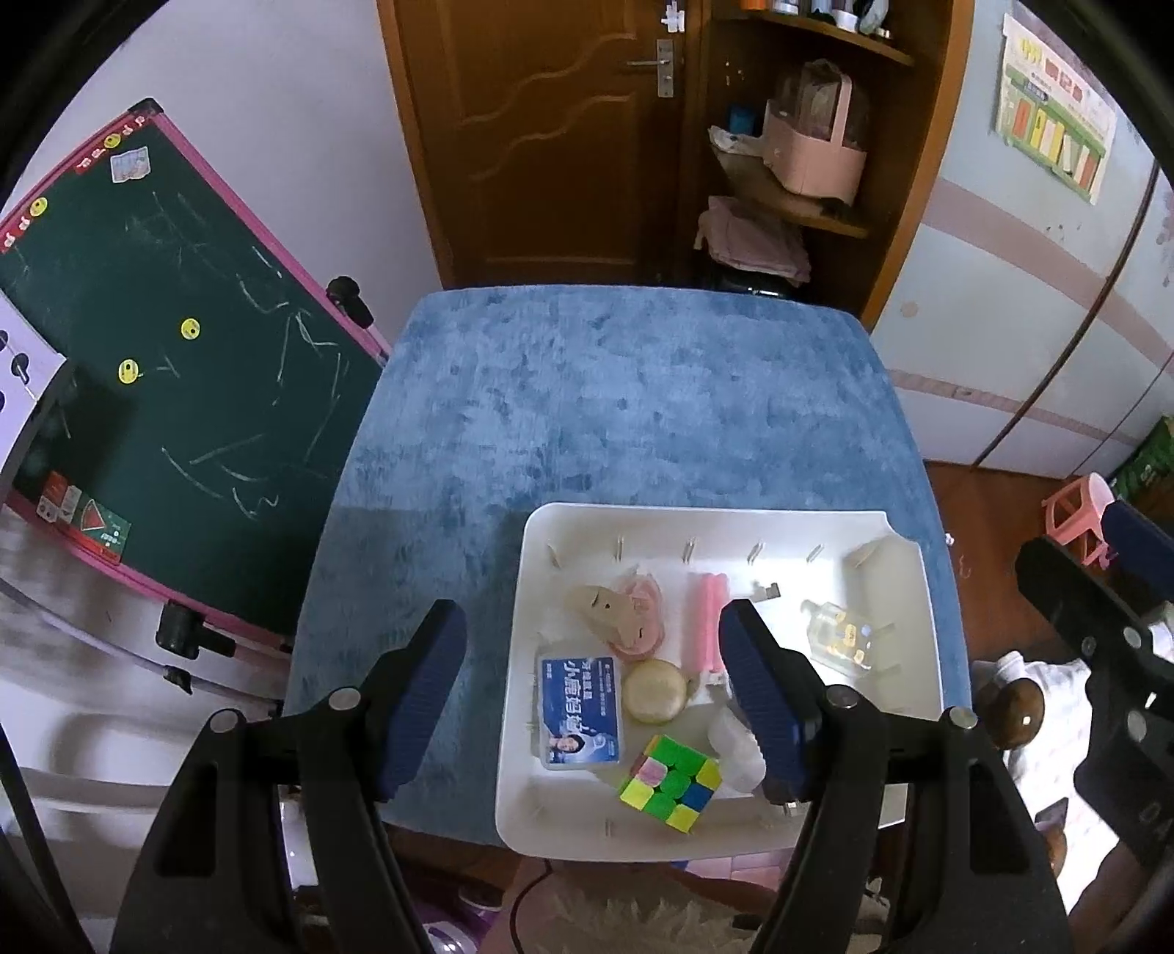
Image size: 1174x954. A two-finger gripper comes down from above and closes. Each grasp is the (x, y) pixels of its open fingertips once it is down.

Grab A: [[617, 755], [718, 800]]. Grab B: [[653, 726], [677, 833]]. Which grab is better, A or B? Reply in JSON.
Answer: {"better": "A", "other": "blocked"}

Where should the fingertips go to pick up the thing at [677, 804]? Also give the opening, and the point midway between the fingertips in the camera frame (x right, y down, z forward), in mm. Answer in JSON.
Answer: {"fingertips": [[624, 754], [712, 802]], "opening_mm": 77, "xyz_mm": [56, 206, 270]}

